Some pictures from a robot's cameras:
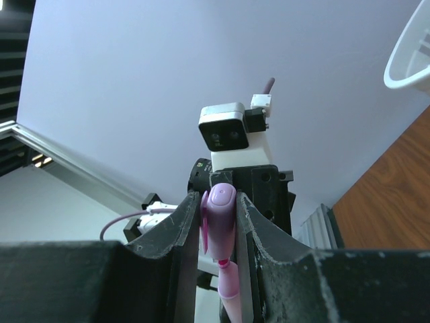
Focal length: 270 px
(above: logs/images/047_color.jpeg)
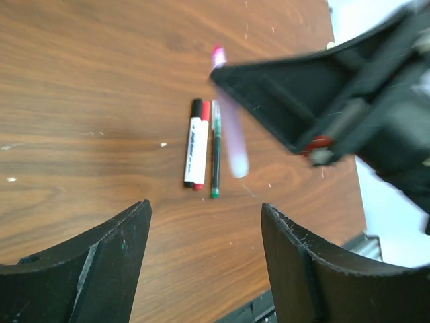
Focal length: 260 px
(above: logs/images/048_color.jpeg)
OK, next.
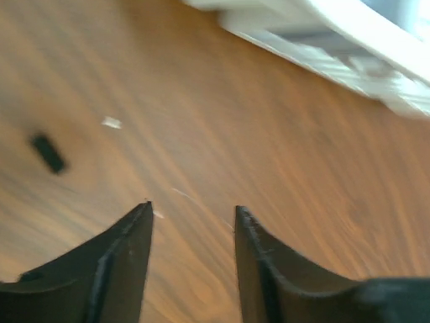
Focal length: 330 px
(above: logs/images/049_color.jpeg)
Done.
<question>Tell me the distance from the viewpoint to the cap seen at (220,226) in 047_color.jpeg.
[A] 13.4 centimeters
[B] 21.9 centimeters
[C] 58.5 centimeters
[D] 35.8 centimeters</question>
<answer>[A]</answer>
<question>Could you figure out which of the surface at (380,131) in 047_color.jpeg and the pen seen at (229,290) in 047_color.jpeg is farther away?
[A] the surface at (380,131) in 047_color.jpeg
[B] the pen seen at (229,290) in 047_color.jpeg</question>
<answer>[A]</answer>
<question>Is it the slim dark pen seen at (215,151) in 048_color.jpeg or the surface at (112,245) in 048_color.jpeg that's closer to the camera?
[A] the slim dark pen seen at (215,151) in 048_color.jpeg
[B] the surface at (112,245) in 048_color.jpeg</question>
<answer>[B]</answer>
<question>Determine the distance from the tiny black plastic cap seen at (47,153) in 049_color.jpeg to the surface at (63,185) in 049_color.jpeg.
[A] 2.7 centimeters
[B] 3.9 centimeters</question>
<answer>[A]</answer>
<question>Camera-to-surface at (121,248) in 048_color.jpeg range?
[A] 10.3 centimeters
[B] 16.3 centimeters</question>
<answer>[A]</answer>
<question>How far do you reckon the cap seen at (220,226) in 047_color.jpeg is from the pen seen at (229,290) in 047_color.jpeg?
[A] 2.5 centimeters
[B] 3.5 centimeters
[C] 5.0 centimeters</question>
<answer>[C]</answer>
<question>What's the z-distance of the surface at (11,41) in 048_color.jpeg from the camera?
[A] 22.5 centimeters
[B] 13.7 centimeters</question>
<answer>[A]</answer>
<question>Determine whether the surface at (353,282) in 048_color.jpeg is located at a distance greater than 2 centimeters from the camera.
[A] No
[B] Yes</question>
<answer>[B]</answer>
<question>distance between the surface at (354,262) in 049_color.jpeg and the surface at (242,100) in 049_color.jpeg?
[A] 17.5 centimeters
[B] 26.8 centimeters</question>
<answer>[B]</answer>
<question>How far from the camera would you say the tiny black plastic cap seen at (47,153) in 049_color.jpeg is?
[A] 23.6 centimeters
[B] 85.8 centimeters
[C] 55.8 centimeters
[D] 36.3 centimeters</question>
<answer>[A]</answer>
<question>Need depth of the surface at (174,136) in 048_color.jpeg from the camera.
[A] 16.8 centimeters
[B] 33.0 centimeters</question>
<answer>[B]</answer>
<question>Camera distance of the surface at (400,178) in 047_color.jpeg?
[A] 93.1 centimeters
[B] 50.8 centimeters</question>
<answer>[B]</answer>
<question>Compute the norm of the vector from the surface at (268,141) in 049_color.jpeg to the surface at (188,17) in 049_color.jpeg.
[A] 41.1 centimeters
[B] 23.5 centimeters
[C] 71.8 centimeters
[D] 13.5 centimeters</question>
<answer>[D]</answer>
